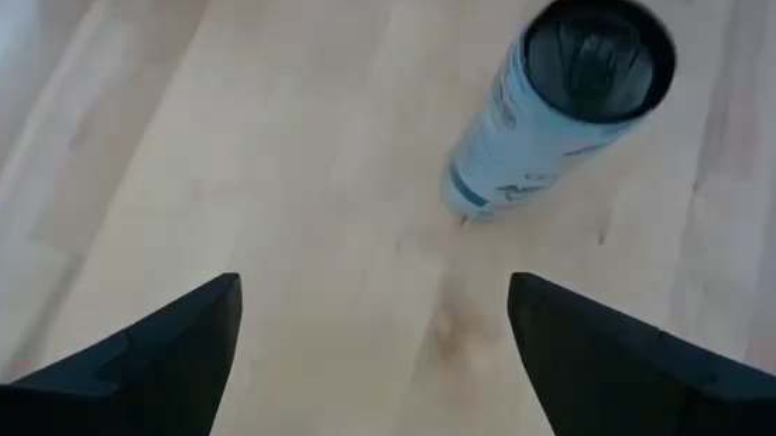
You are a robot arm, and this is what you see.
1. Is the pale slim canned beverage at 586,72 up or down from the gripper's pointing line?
up
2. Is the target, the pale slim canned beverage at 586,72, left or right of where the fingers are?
right
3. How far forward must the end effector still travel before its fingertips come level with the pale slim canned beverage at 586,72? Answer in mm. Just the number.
82
